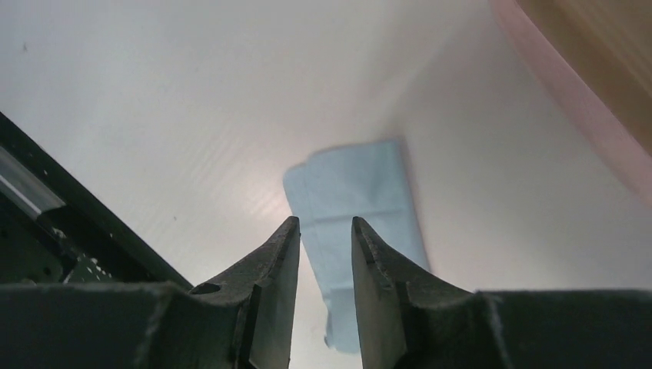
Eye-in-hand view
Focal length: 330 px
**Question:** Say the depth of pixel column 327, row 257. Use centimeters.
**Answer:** About 20.8 centimeters from the camera.

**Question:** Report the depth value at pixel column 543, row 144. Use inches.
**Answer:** About 6.8 inches.

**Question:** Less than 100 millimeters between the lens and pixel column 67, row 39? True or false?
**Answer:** False.

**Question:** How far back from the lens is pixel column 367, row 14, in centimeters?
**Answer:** It's roughly 17.3 centimeters from the lens.

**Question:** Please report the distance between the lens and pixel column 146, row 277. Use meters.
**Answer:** Pixel column 146, row 277 sits about 0.242 meters away.

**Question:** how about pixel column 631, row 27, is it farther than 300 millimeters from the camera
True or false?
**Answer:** False.

